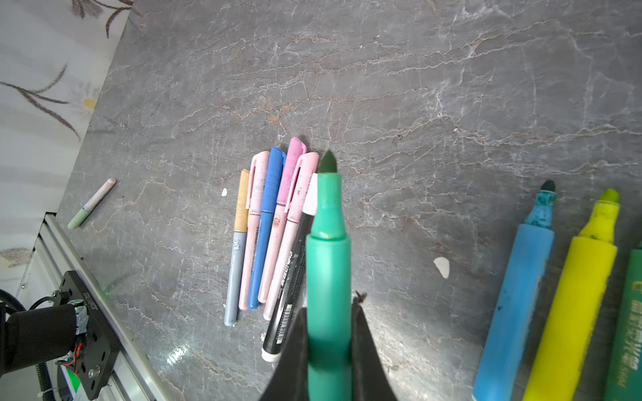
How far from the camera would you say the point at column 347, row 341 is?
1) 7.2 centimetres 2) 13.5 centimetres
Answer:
1
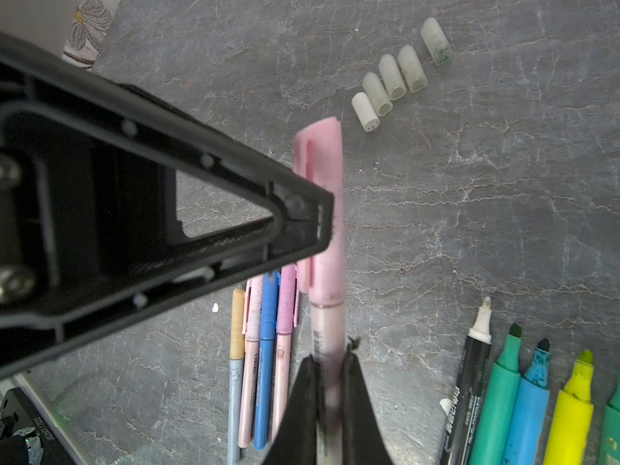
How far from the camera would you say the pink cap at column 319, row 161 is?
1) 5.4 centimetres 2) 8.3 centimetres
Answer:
2
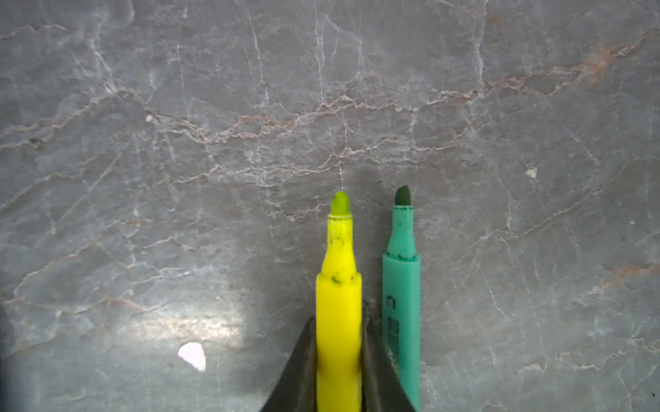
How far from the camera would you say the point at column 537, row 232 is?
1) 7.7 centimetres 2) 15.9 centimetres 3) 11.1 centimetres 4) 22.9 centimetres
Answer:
3
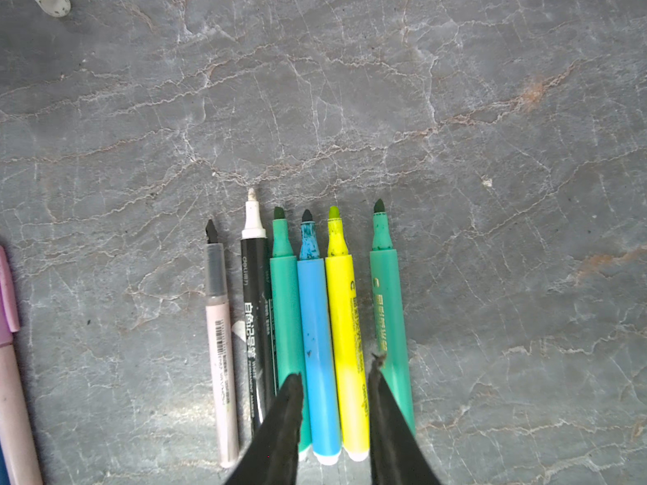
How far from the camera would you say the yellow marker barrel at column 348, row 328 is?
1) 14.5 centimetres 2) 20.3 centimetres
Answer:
1
